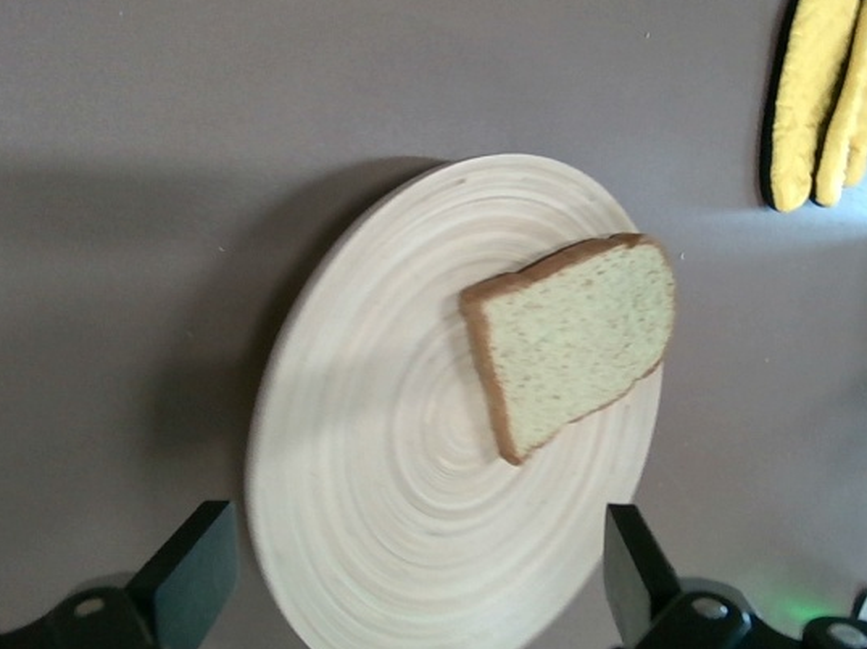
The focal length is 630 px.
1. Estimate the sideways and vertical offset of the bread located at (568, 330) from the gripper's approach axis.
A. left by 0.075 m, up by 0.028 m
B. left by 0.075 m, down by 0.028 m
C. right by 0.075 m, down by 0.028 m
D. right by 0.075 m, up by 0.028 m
D
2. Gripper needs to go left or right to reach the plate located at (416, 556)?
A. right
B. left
B
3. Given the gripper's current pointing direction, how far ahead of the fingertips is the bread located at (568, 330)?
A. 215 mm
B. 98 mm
A
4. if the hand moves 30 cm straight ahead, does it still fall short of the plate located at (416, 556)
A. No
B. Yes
A
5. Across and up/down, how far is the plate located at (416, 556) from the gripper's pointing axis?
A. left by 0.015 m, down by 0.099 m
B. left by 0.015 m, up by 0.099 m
A
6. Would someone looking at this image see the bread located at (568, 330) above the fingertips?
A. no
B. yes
B
